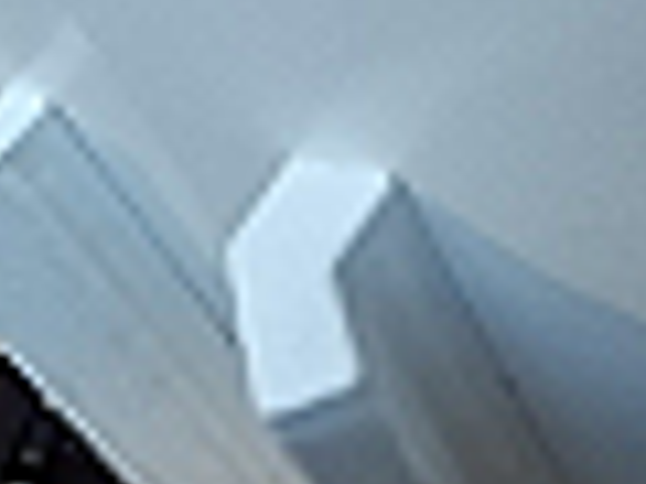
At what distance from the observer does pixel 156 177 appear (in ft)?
0.451

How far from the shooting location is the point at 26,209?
14.6cm

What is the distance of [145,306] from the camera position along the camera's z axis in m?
0.162

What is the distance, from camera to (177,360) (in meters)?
0.169

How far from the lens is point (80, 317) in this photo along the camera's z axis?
15.9 centimetres

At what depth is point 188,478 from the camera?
0.601 feet
